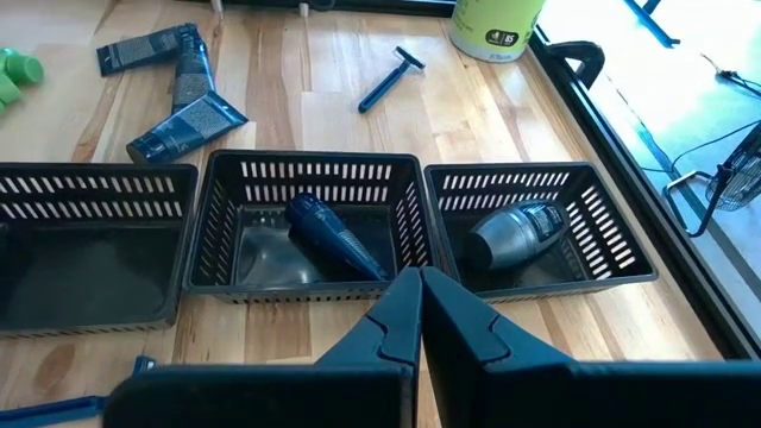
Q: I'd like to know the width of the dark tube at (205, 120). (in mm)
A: 35 millimetres
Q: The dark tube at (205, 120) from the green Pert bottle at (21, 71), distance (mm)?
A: 168 millimetres
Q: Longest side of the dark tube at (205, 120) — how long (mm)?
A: 97 millimetres
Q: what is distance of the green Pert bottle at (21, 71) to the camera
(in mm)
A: 340 millimetres
